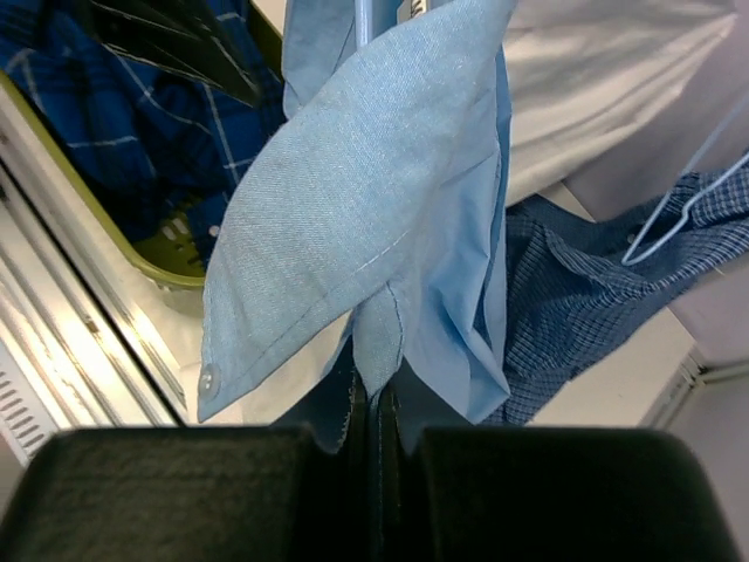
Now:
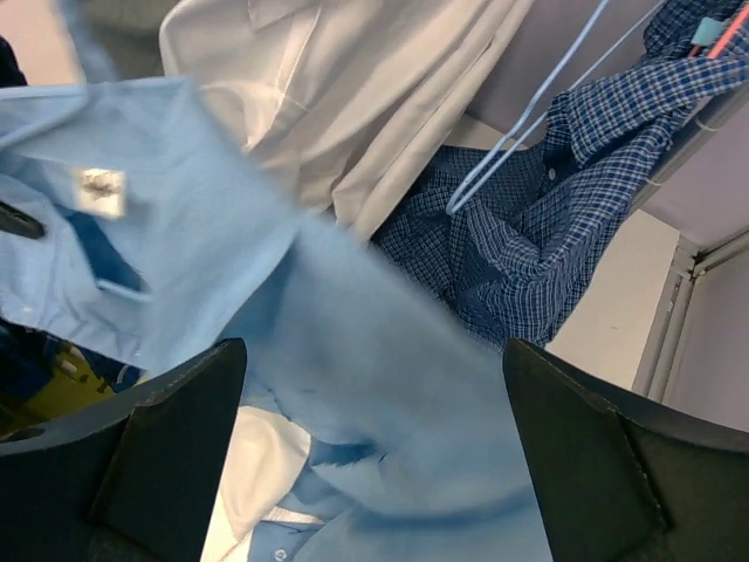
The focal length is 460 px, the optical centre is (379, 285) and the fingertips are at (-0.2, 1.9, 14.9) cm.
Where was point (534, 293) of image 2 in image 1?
[623, 311]
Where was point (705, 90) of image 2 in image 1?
out of view
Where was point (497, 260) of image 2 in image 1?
[599, 277]
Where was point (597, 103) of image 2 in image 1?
[725, 185]
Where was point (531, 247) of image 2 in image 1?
[637, 273]
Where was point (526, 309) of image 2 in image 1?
[607, 325]
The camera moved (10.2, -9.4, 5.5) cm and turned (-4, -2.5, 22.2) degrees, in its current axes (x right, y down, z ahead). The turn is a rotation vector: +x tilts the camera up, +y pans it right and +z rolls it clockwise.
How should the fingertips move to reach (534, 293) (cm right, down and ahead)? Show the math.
Same point in image 1: (623, 311)
Lens distortion: small
With the camera's turn undone = (623, 311) rotated by (4, 2.5, -22.2) degrees = (636, 179)
Shift in y = 179 - 293 = -114 px
Pixels from centre = 179 - 285 = -106 px
Depth = (focal length * move down - pixels from centre * move ahead) / shift = (460 * (-9.4) - (-106) * 5.5) / (-114) = (-4324 - (-583)) / (-114) = -3741 / (-114) = 32.8 cm
Right of the camera = (x - centre x) * depth / focal length = (534 - 379) * 32.8 / 460 = 11.1 cm
Down from the camera = (y - centre y) * depth / focal length = (293 - 285) * 32.8 / 460 = 0.6 cm
Offset = (right, down, depth) - fingertips = (11.1, 0.6, 32.8) - (-0.2, 1.9, 14.9) = (11.3, -1.3, 17.9) cm
Between the fingers? no
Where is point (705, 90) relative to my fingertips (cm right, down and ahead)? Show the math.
Same point in image 1: out of view, so can't triangulate
Depth ~ 26.0 cm
Right of the camera ~ 18.7 cm
Down from the camera ~ -11.2 cm
Offset = (right, down, depth) - fingertips = (18.7, -11.2, 26.0) - (-0.2, 1.9, 14.9) = (18.9, -13.1, 11.1) cm
Between the fingers? no
